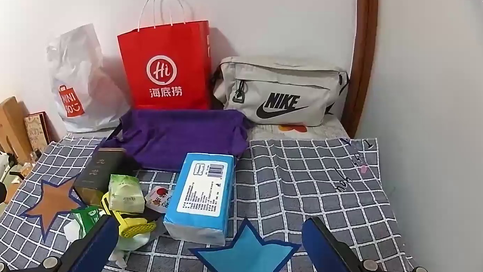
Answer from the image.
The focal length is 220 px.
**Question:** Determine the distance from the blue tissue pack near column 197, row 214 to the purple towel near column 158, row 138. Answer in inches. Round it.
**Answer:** Roughly 12in.

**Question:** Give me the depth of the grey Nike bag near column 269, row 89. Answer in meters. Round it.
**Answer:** Roughly 0.52m.

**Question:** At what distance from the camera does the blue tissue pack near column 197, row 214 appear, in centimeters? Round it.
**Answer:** Roughly 30cm.

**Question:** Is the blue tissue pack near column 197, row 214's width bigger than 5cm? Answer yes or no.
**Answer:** Yes.

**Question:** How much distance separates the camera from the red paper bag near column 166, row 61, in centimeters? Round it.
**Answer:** Roughly 52cm.

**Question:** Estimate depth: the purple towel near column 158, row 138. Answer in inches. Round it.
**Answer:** Roughly 22in.

